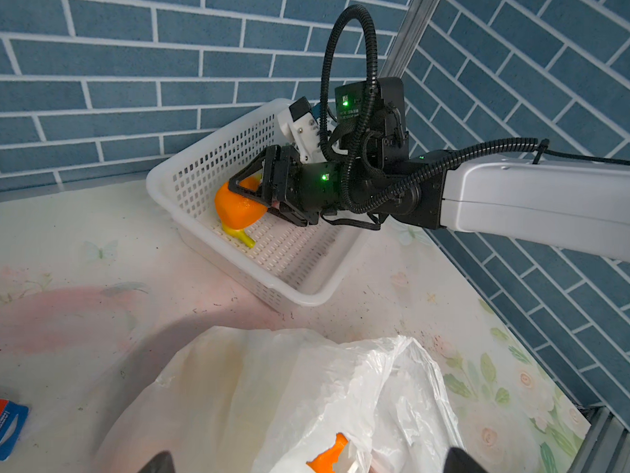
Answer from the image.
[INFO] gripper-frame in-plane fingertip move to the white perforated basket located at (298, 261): left 2 cm, down 12 cm
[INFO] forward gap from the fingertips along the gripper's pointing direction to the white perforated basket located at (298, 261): 40 cm
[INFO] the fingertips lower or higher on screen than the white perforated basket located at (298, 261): lower
